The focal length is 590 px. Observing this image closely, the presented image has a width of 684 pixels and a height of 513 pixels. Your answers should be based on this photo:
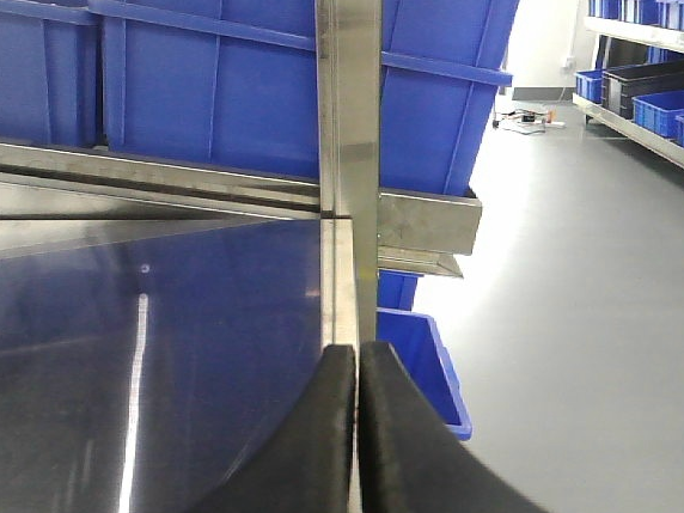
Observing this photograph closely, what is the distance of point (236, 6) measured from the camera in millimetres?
648

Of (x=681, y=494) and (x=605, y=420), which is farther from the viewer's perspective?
(x=605, y=420)

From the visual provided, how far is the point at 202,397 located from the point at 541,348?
1.583 meters

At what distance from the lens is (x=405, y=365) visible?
1.311m

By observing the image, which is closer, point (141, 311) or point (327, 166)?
point (141, 311)

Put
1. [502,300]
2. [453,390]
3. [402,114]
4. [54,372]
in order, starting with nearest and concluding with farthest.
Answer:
[54,372], [402,114], [453,390], [502,300]

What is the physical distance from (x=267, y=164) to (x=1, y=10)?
31.8 centimetres

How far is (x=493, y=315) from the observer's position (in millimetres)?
1964

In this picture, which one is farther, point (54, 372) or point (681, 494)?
point (681, 494)

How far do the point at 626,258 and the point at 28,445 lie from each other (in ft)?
7.837

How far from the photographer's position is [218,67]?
67.2 cm

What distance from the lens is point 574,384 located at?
1629 mm

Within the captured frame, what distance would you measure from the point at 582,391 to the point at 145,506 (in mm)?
1525

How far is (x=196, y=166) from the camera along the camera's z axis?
2.247ft

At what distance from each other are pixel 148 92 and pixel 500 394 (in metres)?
1.251

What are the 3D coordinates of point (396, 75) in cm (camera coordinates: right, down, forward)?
(6.3, -21.0, 68.2)

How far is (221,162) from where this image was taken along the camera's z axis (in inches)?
28.39

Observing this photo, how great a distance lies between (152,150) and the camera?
0.716 m

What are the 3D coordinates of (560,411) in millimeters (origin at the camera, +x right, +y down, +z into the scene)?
(561, 400, 1529)

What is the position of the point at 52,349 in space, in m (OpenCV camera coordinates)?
(-0.199, 0.064, 0.416)

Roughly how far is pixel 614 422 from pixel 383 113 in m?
1.167

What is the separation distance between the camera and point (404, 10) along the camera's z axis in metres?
0.655

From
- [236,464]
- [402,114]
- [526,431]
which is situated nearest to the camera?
[236,464]
